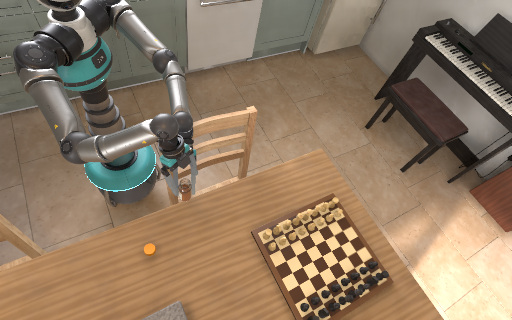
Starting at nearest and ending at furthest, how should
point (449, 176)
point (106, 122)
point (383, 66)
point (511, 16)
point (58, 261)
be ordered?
point (58, 261)
point (106, 122)
point (511, 16)
point (449, 176)
point (383, 66)

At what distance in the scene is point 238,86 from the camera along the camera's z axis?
2594 millimetres

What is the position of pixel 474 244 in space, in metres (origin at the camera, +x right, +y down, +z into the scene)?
(1.580, 0.611, 2.160)

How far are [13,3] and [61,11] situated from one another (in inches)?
39.43

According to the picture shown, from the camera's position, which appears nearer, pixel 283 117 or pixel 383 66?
pixel 283 117

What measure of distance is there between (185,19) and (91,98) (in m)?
1.19

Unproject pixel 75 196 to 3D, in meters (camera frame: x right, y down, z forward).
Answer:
(-1.119, 0.226, 1.852)

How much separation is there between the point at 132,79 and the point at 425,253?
2.50 metres

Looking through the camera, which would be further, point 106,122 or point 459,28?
point 459,28

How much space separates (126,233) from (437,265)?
2.00 m

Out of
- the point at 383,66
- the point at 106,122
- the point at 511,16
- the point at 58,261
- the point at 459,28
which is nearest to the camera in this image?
the point at 58,261

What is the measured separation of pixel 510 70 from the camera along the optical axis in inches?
79.52

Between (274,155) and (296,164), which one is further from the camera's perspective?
(274,155)

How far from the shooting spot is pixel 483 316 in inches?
74.49

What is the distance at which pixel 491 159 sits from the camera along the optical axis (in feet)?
7.93

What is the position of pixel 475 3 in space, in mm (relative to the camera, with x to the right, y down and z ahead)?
(1598, -1140, 2175)

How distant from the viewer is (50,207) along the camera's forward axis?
1792 mm

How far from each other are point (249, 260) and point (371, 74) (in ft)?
8.43

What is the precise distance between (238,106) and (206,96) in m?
0.28

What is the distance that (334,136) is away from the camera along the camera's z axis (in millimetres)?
2479

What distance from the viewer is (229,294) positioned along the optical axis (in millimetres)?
1007

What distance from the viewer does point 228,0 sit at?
6.677ft

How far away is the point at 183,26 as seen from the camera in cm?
210.6
